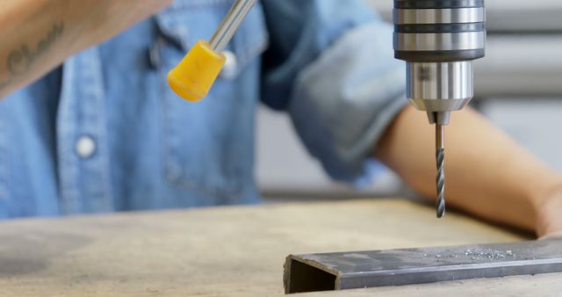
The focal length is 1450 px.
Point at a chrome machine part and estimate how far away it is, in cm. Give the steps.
Position in the image: (439, 87)
Endpoints: (406, 90), (472, 84)
Apparent size = √((472 − 406)² + (90 − 84)²) = 66 px
Actual size ≈ 4.3 cm
Depth = focal length × actual size ÷ apparent size = 1450 × 4.3 ÷ 66 = 94.5 cm
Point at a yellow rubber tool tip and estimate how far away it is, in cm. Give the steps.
Position in the image: (196, 72)
Endpoints: (178, 95), (212, 51)
Apparent size = √((212 − 178)² + (95 − 51)²) = 56 px
Actual size ≈ 3.6 cm
Depth = focal length × actual size ÷ apparent size = 1450 × 3.6 ÷ 56 = 93.2 cm
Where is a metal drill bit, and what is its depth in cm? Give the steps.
Position in the image: (440, 169)
Endpoints: (439, 124), (440, 217)
Apparent size = √((440 − 439)² + (217 − 124)²) = 93 px
Actual size ≈ 6.2 cm
Depth = focal length × actual size ÷ apparent size = 1450 × 6.2 ÷ 93 = 96.7 cm
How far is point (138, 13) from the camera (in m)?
1.035
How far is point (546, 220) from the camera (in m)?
1.142
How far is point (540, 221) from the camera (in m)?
1.156
